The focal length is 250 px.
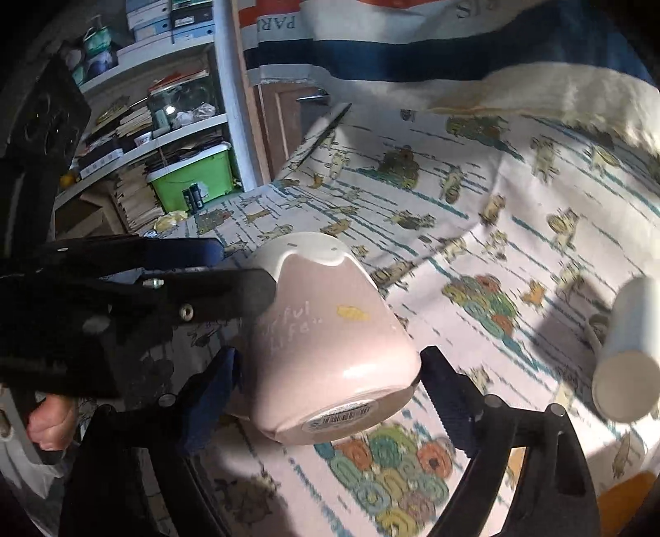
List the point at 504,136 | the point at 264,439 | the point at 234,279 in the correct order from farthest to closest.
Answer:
the point at 504,136 → the point at 264,439 → the point at 234,279

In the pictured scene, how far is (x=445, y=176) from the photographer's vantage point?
287mm

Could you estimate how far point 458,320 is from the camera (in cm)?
17.9

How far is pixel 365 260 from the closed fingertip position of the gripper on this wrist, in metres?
0.13

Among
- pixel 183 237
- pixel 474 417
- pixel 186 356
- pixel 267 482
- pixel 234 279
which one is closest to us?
pixel 474 417

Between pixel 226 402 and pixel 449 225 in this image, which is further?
pixel 449 225

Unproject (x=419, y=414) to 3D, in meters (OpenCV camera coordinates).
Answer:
(0.054, 0.082, 0.131)

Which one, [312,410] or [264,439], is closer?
[312,410]

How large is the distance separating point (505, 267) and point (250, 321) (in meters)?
0.24

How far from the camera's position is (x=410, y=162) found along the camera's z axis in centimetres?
32.0

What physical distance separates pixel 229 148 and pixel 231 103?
0.778ft

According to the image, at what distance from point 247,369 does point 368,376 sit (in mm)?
48

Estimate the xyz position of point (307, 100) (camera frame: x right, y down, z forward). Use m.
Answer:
(-0.052, -0.413, 0.481)

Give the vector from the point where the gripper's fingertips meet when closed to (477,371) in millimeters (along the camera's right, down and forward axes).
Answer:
(100, 27, 16)

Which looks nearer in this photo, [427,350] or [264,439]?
[427,350]

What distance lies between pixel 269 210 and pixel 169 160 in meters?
0.98

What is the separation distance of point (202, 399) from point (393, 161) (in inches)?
14.61

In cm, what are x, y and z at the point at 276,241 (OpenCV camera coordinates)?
(-2.9, -2.1, 13.5)

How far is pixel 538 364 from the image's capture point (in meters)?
0.14

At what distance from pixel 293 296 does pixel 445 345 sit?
0.402 ft

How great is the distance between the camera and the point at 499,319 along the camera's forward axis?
17.3 cm

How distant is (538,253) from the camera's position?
0.21 metres

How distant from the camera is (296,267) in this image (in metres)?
0.12

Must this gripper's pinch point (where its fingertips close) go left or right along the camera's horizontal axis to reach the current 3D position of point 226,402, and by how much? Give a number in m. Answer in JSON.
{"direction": "left", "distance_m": 0.045}

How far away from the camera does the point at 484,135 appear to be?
0.22 metres

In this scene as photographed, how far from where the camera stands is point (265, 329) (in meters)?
0.10

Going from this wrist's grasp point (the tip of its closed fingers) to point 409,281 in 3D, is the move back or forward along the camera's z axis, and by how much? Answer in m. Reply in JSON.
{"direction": "forward", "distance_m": 0.086}
